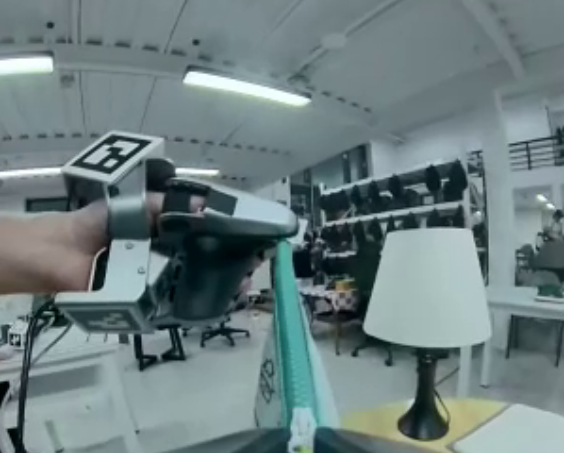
Q1. Let me know how far beyond the spot at x=493, y=165 the spot at x=202, y=350 sits along the viewing direction.
A. 0.66 m B. 1.14 m
A1. A.

Q2. Along the viewing direction, how far away is the spot at x=391, y=218?
A. 0.28 m B. 2.97 m C. 0.62 m D. 1.36 m
A2. B.

Q3. How much further from the camera does the spot at x=180, y=114 appear to be than the spot at x=497, y=61?
A. 1.82 m B. 1.18 m C. 0.77 m
A3. B.

Q4. Tell me: the spot at x=336, y=221 or the spot at x=338, y=374, which is nearer the camera?
A. the spot at x=336, y=221 B. the spot at x=338, y=374
A4. B.

